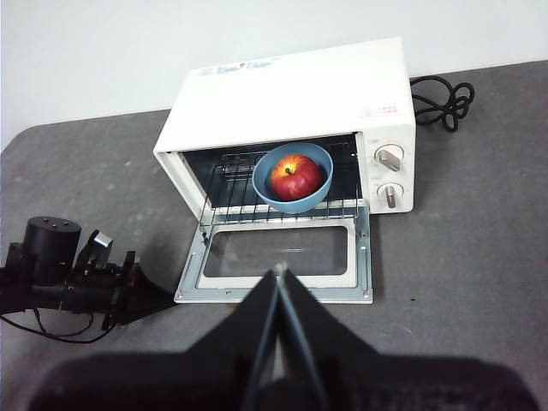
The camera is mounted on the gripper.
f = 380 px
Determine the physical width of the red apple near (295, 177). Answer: 68 mm
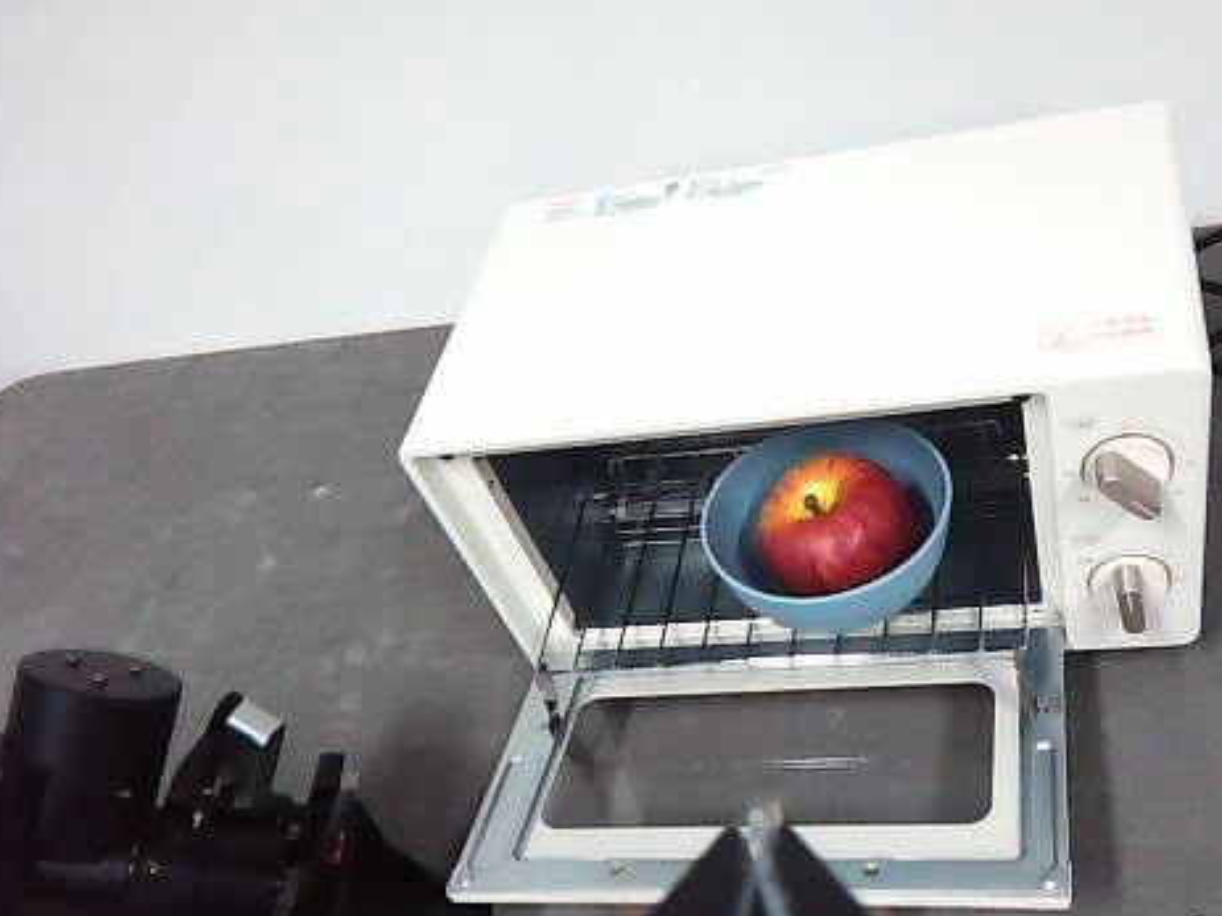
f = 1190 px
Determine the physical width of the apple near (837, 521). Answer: 71 mm
